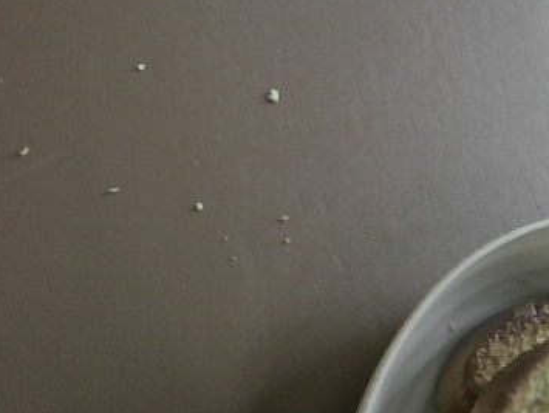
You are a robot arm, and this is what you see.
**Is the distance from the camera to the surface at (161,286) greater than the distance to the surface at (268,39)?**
no

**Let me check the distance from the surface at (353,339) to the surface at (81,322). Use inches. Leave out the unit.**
2.9

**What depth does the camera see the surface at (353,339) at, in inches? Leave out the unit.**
8.0

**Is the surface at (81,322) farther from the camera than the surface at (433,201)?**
no

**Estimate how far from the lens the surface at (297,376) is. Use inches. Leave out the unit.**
7.6

